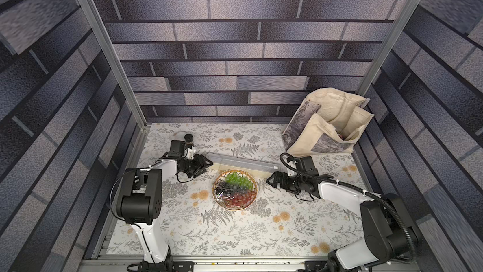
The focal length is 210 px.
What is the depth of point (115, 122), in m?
0.993
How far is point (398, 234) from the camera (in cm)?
45.6
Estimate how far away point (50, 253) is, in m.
0.641
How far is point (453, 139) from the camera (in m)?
0.638
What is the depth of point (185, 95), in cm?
112.0
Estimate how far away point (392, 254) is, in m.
0.440
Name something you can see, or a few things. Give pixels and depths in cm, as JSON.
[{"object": "beige canvas tote bag", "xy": [328, 121], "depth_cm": 109.1}]
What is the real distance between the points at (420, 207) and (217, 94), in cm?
98.1
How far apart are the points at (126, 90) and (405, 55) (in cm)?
123.8
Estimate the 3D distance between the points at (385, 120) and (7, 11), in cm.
130.8
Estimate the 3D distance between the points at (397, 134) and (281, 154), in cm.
50.1
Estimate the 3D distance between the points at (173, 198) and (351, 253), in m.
0.701
